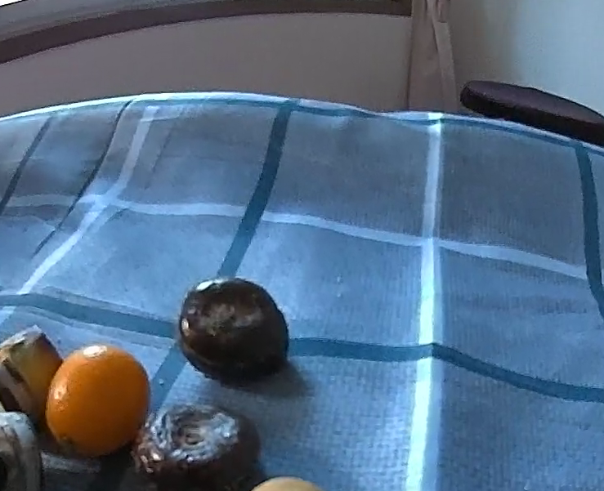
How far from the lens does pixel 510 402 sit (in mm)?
176

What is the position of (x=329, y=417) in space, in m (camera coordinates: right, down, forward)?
(0.010, 0.061, 0.170)

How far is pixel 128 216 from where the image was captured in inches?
11.96

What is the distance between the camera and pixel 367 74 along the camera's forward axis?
2098 millimetres

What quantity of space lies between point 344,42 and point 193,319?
195.9 centimetres

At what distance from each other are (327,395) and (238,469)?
0.186 feet

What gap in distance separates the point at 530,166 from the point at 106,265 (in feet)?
0.865

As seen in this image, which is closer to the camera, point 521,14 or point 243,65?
point 243,65

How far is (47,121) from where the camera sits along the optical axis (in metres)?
0.390

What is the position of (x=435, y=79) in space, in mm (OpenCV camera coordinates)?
(617, -819, 2246)

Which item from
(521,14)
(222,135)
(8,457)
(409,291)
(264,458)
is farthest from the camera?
(521,14)

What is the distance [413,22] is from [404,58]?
19.1 centimetres

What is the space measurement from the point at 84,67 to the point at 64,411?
1.289 metres

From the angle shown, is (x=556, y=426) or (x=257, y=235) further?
(x=257, y=235)

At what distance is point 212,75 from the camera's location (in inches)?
60.22

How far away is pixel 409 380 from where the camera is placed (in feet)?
0.595

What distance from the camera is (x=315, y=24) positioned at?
1777 millimetres

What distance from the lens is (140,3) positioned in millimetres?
1303

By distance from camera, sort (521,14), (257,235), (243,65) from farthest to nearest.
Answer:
(521,14)
(243,65)
(257,235)

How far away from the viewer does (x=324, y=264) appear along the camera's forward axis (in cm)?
26.0

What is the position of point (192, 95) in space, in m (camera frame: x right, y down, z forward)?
(-0.083, -0.122, 0.379)

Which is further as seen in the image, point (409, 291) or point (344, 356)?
point (409, 291)

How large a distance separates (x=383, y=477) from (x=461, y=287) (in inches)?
4.98
